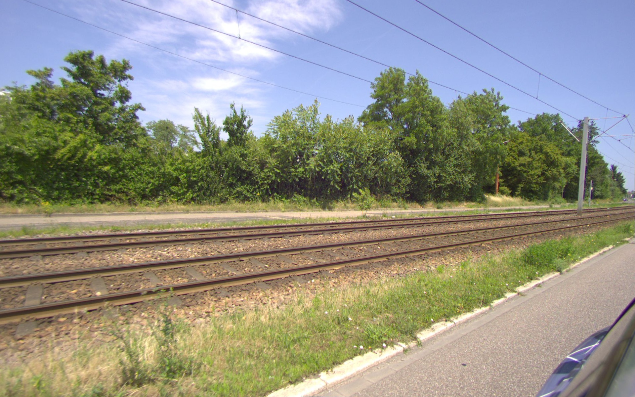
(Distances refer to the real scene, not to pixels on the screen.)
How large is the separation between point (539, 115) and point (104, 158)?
82136mm

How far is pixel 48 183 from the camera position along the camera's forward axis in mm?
13795

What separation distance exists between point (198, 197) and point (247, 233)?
9727 millimetres

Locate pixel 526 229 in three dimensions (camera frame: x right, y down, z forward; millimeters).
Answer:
(9098, 1446, 14036)

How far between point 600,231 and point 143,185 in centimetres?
2032

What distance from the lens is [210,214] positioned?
15440 millimetres

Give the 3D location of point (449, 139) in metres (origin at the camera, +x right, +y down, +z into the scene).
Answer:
(12.46, -4.81, 29.93)

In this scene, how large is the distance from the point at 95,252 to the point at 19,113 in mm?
11472

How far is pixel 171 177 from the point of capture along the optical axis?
55.9 ft

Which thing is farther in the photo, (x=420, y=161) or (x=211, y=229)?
(x=420, y=161)

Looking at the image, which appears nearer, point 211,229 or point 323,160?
point 211,229

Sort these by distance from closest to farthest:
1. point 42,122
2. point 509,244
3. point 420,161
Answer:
point 509,244
point 42,122
point 420,161

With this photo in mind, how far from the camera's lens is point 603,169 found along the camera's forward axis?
70258 mm

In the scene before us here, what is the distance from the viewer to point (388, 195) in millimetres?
26833

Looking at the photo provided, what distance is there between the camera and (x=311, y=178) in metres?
23.4

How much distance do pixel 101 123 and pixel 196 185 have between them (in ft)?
16.5

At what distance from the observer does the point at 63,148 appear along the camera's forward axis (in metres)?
13.4

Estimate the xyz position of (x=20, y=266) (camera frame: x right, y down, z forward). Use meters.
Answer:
(-4.82, 1.13, 5.40)

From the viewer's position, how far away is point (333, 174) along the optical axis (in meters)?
22.8

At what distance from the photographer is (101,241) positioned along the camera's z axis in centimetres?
807

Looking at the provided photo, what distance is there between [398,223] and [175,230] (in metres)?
9.48

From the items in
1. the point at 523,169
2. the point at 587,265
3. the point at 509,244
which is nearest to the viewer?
the point at 587,265

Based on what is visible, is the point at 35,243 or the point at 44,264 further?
the point at 35,243
